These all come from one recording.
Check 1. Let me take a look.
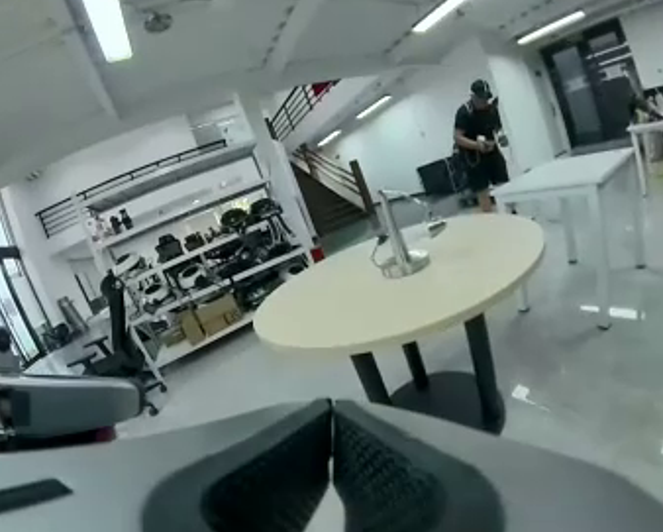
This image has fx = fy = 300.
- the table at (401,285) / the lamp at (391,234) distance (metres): 0.16
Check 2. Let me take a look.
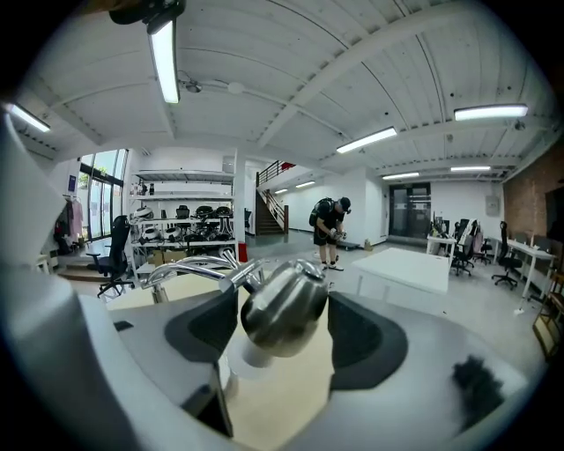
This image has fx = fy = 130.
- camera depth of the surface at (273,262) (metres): 3.00
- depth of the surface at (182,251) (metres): 1.96
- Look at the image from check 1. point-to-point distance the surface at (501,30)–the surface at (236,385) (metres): 6.57
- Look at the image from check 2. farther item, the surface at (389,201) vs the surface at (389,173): surface at (389,201)
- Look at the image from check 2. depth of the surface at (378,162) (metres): 3.50
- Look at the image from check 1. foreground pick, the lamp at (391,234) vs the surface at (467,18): lamp at (391,234)
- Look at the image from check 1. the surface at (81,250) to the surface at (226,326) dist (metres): 7.67
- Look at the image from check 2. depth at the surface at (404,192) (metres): 4.64
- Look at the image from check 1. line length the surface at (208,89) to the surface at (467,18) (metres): 3.81
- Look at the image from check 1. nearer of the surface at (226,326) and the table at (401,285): table at (401,285)
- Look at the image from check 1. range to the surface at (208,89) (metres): 3.05
